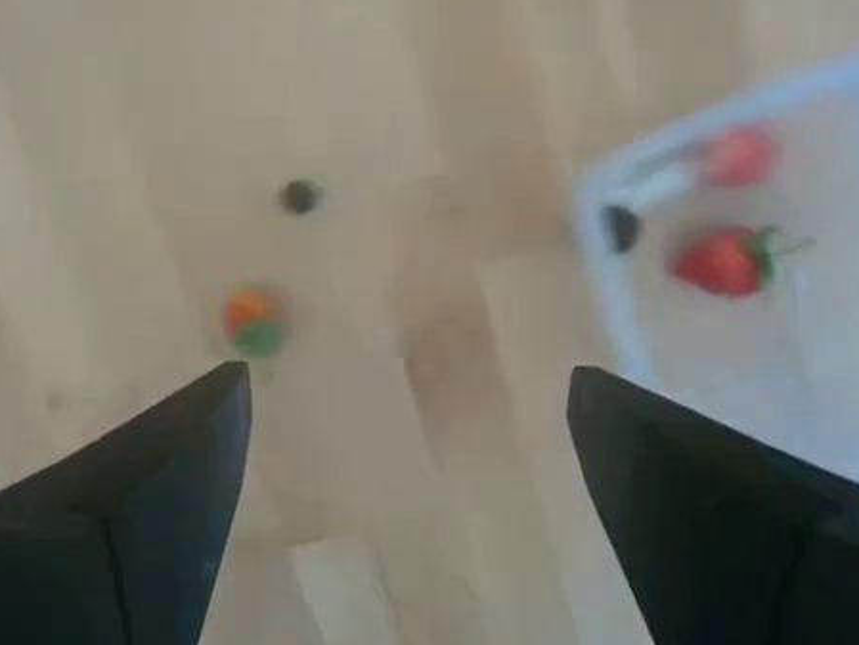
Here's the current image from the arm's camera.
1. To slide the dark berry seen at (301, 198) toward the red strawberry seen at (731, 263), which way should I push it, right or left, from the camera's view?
Right
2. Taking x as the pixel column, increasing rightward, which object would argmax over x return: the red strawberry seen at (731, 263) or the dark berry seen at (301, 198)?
The red strawberry
